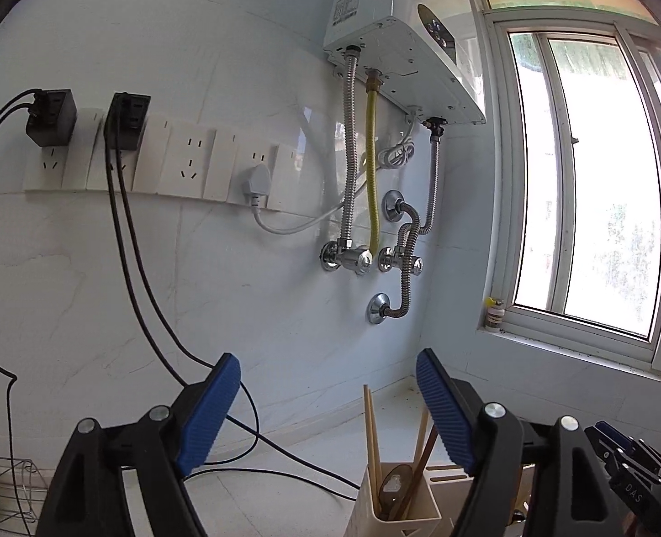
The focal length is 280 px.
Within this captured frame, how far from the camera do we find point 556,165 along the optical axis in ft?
1.737

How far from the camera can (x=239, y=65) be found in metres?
0.286

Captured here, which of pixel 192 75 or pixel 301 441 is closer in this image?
pixel 192 75

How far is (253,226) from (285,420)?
1.093 ft

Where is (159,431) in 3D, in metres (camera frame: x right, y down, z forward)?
(-0.050, 0.046, 0.060)

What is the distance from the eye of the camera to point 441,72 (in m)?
0.341

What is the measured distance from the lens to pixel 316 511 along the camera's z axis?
0.285m

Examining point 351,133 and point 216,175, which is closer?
point 216,175

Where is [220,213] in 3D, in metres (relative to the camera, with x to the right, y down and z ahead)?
(-0.133, -0.067, 0.318)

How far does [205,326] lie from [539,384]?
0.679 meters

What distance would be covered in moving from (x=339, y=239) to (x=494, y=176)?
1.490 ft

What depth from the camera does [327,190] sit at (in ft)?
1.385

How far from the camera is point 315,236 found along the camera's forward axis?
1.392 ft

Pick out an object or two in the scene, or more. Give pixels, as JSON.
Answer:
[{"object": "cream utensil holder", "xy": [403, 531]}, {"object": "clear spoon", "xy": [395, 484]}, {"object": "window", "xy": [598, 184]}]

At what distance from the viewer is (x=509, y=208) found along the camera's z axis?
60.5 cm

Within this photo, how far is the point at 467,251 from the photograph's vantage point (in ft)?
2.071

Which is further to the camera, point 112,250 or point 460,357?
point 460,357

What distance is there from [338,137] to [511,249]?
511 millimetres
